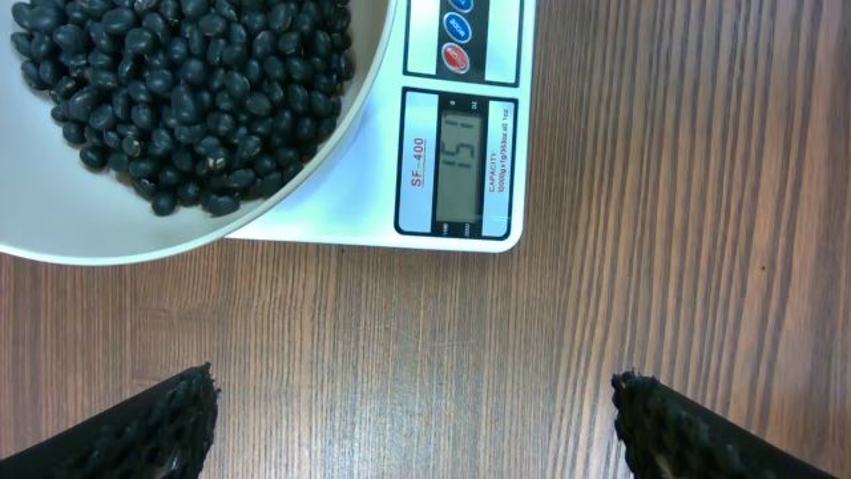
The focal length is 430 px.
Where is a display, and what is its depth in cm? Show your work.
Location: (459, 155)
Endpoints: (458, 221), (460, 113)
Span in pixels = √((460 − 458)² + (221 − 113)²) = 108 px
Physical span ≈ 5.0 cm
Depth = focal length × physical span ÷ span in pixels = 430 × 5.0 ÷ 108 = 19.9 cm
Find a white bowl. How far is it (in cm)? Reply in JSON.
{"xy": [77, 220], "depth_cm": 14.5}
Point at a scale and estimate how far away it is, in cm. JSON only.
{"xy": [423, 186], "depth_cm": 20.0}
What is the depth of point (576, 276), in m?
0.223
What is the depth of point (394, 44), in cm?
19.6
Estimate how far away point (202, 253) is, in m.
0.216
